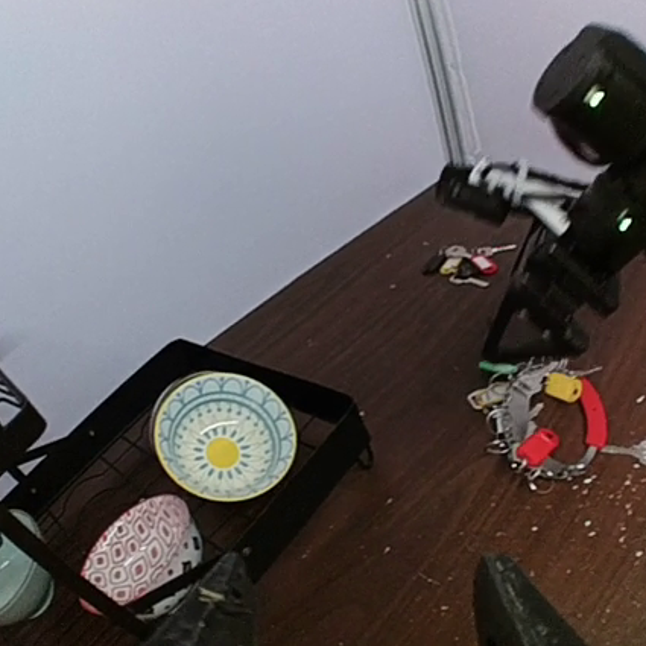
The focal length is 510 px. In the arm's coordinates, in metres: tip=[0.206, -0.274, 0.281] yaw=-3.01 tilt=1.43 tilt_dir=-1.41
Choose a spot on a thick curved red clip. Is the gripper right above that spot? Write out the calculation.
Thick curved red clip: at (595, 411)
Going straight down, the gripper lands: below the picture
Gap right in the picture: about 0.147 m
Gap up in the picture: about 0.260 m
Picture right, in the arm's axes = (cos(yaw), sin(yaw)) = (cos(-3.01), sin(-3.01)) = (-0.991, -0.131)
Picture up, in the arm's axes = (-sin(yaw), cos(yaw)) = (0.131, -0.991)
Move = gap right * picture right + gap up * picture up = 0.147 * (-0.991, -0.131) + 0.260 * (0.131, -0.991) = (-0.112, -0.277) m
Target = tip + move = (0.206, -0.274) + (-0.112, -0.277) = (0.094, -0.551) m
Distance to move = sqrt((-0.112)^2 + (-0.277)^2) = 0.299 m
Lined up (within 0.02 m)? 0.299 >= 0.02, so no
